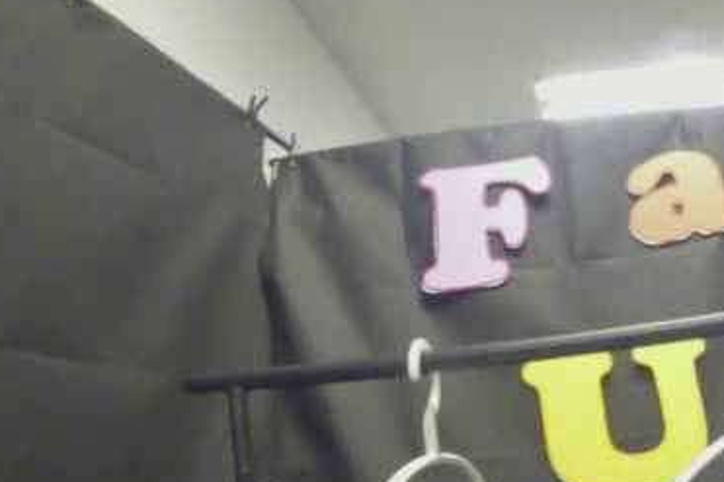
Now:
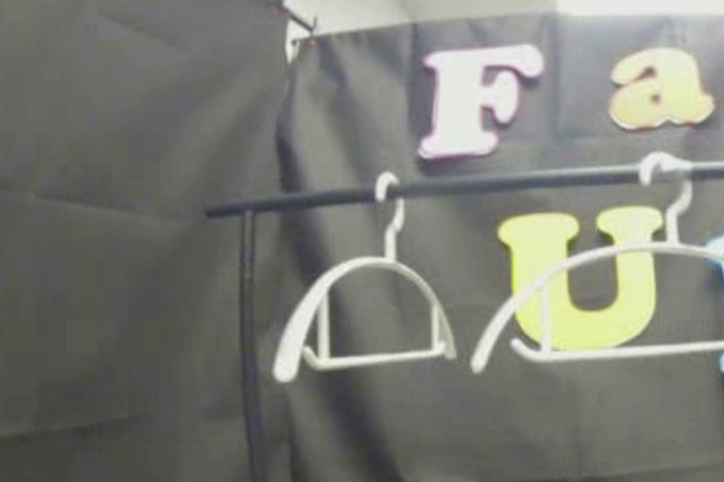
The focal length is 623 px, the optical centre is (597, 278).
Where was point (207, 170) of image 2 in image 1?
[186, 315]
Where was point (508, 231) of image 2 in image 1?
[533, 372]
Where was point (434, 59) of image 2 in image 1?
[429, 179]
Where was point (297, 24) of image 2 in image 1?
[274, 142]
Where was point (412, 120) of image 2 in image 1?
[411, 250]
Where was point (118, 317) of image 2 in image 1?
out of view
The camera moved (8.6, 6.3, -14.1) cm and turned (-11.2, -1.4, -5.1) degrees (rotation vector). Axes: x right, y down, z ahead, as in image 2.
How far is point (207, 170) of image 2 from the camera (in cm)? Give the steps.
In image 1: (186, 315)
Lens distortion: too large to triangulate
Estimated depth ≈ 113.1 cm
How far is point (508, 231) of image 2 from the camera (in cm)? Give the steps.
In image 1: (533, 372)
Lens distortion: too large to triangulate
Estimated depth ≈ 128.6 cm
